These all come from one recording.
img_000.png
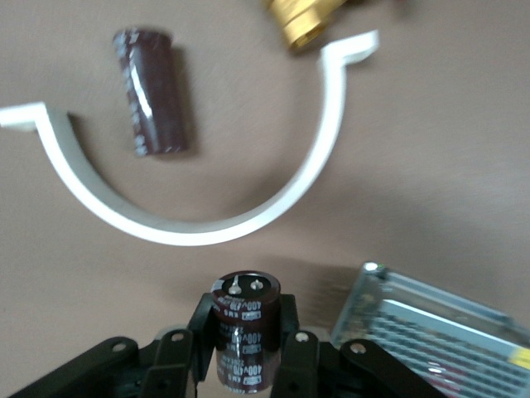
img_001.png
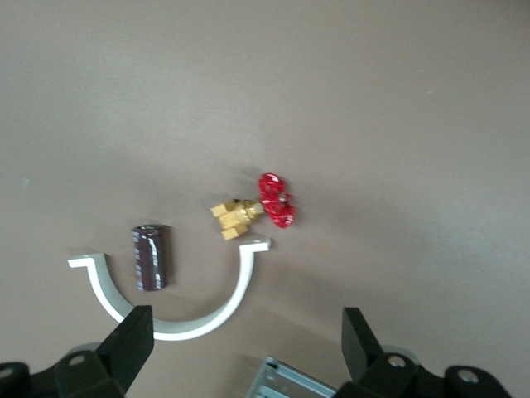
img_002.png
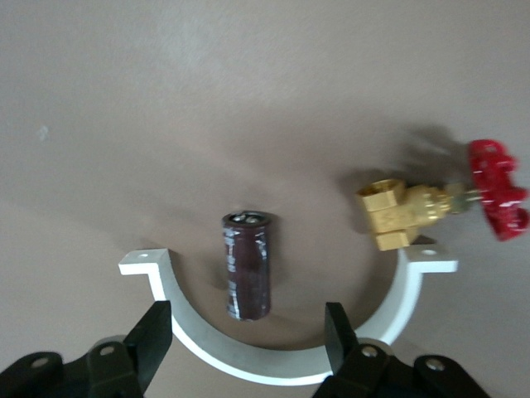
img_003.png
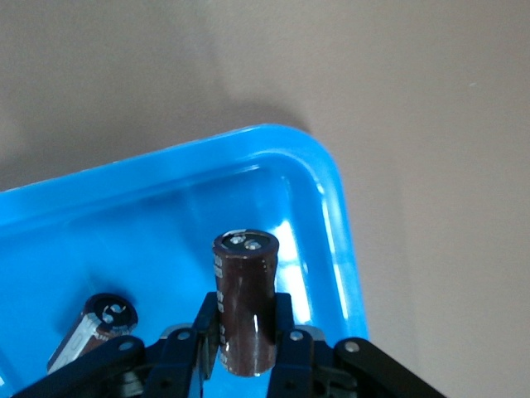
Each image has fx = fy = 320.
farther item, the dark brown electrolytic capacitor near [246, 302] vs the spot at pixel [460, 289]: spot at pixel [460, 289]
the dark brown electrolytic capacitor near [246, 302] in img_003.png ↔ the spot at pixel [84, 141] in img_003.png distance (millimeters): 117
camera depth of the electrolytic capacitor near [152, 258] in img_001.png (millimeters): 306
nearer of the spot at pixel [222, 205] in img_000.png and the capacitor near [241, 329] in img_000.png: capacitor near [241, 329] in img_000.png
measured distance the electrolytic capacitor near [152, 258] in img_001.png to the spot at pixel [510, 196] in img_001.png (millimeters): 346
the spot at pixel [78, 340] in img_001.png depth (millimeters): 347
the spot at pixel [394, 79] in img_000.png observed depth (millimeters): 184
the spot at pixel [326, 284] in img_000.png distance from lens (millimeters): 206
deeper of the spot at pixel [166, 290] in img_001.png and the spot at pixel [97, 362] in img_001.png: spot at pixel [166, 290] in img_001.png
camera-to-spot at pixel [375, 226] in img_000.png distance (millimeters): 199
